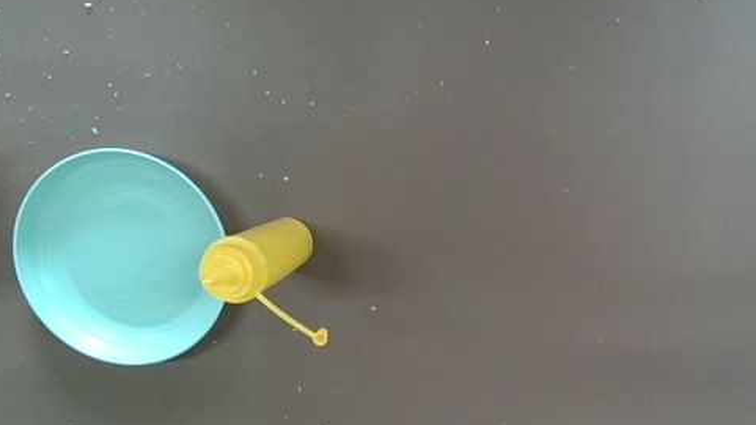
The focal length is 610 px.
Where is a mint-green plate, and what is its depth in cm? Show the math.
Pixel: (113, 230)
Opposite edges: (117, 148), (117, 362)
Size in pixels = 362 - 148 = 214 px
True size ≈ 19.7 cm
Depth = focal length * true size / size in pixels = 610 * 19.7 / 214 = 56.2 cm
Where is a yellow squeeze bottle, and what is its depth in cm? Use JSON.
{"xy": [242, 263], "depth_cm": 41.2}
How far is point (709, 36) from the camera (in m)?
0.524
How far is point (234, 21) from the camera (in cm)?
52.9
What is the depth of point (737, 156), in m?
0.542
